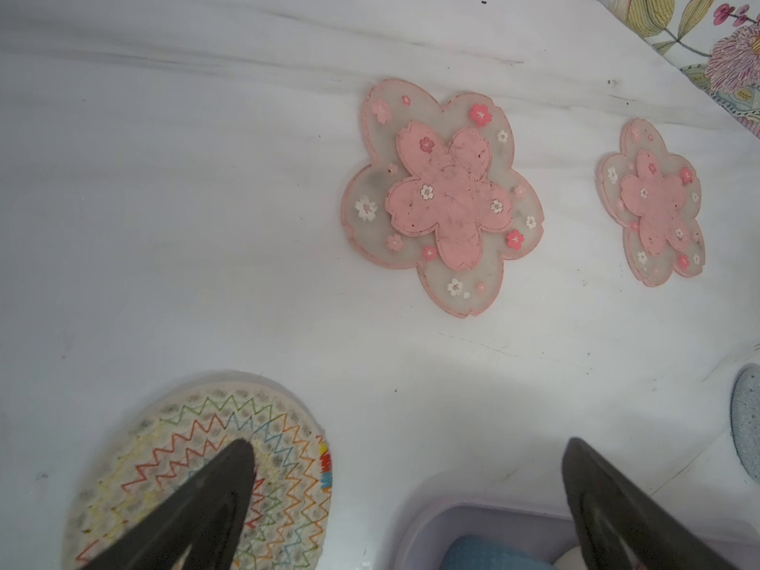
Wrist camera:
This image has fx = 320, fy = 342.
Operator: need to line the fingers up with the pink flower coaster @ (440,210), which way, left or right?
Robot: right
Operator: Vertical offset of the pink flower coaster @ (440,210) w.r.t. gripper axis, end-effector frame. A rough figure will do.
Robot: up: 28 mm
Operator: What distance lies between the woven coaster @ (167,444) and the tips of the gripper? A rough figure will do.
Robot: 122 mm
Operator: What's the approach distance from the fingertips to the pink flower coaster @ (440,210)? A rough figure will do.
Robot: 151 mm
